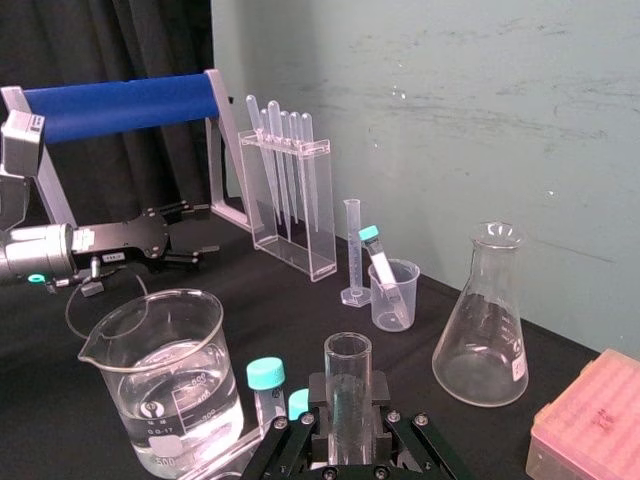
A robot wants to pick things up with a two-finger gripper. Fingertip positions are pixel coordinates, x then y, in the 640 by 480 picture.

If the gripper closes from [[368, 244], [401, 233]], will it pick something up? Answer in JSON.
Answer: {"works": false, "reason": "misses"}

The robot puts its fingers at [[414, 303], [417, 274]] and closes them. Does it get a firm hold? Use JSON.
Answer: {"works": false, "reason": "slips"}

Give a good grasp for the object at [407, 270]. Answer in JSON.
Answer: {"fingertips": [[358, 250], [421, 274]]}

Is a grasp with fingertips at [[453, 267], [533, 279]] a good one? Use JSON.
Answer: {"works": true}

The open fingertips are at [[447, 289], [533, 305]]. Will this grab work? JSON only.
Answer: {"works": false, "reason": "misses"}

